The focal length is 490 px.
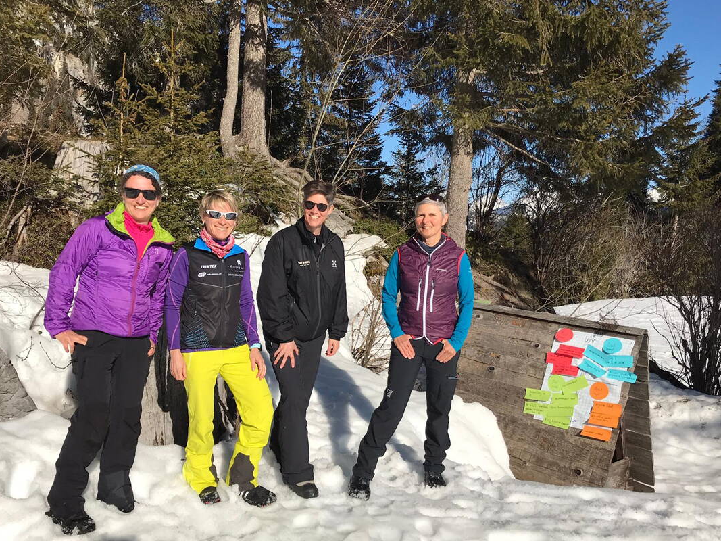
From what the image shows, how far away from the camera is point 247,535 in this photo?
101 inches

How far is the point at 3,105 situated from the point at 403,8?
8453mm

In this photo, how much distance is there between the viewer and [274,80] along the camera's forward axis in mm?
14072

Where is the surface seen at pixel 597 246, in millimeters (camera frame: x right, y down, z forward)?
(6665, -678, 14015)

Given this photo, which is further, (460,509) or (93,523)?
(460,509)

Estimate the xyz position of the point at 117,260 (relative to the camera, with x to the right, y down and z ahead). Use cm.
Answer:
(-125, -5, 248)

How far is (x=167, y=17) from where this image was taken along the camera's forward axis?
36.3 ft

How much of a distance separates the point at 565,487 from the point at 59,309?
3465 millimetres

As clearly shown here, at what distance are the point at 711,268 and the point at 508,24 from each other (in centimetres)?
686

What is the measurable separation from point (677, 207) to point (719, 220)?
16.6 m

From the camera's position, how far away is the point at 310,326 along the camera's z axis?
9.79 ft

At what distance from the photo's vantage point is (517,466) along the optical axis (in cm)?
447

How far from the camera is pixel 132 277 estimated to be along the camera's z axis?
2.53m

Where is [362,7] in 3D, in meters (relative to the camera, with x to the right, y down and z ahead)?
(0.04, -6.23, 11.61)

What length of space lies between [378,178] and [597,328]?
40.7 ft

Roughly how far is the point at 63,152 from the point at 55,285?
302 inches

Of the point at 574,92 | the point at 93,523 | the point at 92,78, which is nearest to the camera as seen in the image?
the point at 93,523

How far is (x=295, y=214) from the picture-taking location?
942 centimetres

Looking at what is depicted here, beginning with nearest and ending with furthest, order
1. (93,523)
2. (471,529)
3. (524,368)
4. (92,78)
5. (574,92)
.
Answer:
(93,523) → (471,529) → (524,368) → (574,92) → (92,78)

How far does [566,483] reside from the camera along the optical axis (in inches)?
165

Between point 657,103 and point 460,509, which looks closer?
point 460,509

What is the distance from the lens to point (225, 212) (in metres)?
2.82
